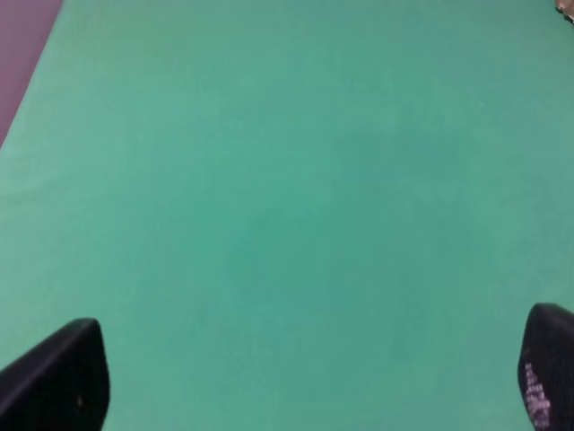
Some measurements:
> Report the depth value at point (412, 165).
44.9 centimetres
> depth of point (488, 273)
39.2 centimetres
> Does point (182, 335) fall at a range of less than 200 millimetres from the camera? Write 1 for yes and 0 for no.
0
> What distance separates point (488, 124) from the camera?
47.1 centimetres
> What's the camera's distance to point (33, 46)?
54.4 centimetres
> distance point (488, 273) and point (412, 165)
10.8 centimetres
